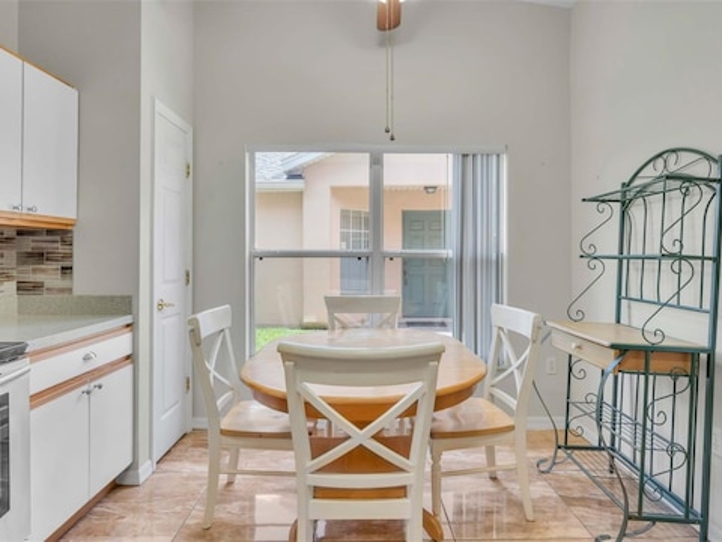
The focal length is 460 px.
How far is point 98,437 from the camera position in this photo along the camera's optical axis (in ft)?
7.16

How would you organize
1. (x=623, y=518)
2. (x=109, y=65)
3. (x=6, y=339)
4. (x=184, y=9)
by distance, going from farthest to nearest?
1. (x=184, y=9)
2. (x=109, y=65)
3. (x=623, y=518)
4. (x=6, y=339)

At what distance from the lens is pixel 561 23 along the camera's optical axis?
11.2 ft

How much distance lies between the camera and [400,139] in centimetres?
342

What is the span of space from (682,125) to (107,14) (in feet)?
9.92

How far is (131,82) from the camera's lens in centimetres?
250

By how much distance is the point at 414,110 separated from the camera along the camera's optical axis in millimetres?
3408

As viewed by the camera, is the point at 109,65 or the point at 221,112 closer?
the point at 109,65

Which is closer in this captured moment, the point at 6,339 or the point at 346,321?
the point at 6,339

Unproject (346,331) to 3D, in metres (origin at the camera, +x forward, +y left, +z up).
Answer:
(2.70, 0.08, -0.36)

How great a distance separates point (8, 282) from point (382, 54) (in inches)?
109

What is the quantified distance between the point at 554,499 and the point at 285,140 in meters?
2.84

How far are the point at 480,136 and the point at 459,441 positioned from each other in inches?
90.9

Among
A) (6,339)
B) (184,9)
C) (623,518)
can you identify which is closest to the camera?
(6,339)

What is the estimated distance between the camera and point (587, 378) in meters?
3.17

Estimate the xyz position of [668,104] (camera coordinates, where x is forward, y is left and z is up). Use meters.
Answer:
(2.35, -1.56, 0.85)

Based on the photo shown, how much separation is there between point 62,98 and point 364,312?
2.04 meters

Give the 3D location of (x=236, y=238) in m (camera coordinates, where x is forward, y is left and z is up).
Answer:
(3.38, 0.91, 0.24)

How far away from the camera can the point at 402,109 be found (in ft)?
11.2

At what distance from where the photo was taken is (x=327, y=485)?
4.78ft

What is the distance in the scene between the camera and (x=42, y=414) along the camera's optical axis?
1.82 metres

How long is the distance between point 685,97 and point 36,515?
11.1 ft

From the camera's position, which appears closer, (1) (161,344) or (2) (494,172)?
(1) (161,344)
